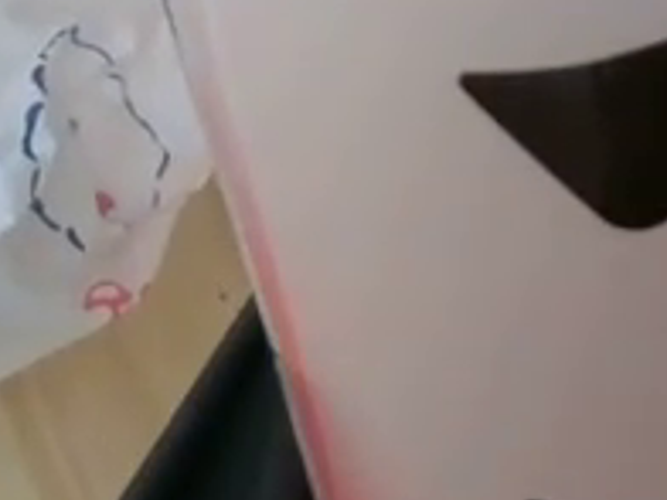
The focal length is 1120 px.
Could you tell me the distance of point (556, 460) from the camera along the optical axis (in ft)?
0.215

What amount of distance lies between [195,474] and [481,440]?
0.033 meters

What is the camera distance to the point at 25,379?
0.253 m

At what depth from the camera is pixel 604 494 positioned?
0.066 meters

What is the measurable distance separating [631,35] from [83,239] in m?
0.197

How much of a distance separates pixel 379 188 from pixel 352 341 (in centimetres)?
1.2

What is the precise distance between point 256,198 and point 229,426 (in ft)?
0.119

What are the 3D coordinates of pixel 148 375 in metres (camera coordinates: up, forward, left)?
(-0.031, 0.287, 0.044)

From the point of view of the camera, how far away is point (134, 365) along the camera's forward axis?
285mm

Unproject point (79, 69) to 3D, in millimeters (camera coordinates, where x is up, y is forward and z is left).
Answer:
(37, 248, 51)

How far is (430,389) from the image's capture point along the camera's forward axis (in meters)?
0.066

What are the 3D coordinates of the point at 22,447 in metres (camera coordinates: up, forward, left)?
(-0.040, 0.239, 0.061)

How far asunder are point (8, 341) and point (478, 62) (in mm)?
184

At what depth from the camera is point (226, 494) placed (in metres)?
0.091

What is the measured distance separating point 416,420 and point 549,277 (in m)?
0.014

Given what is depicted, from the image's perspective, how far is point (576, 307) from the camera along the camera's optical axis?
59 millimetres

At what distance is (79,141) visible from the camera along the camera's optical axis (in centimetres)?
24.2

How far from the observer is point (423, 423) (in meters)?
0.067
